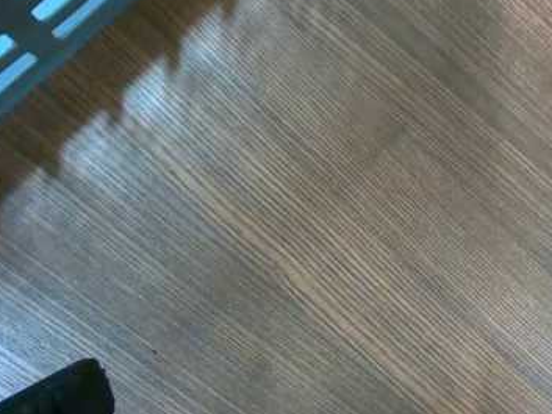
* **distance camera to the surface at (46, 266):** 9.7 inches
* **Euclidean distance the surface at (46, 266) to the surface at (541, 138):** 10.1 inches
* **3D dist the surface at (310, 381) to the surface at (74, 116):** 6.6 inches
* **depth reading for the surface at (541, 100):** 10.3 inches
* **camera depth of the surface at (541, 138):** 10.3 inches
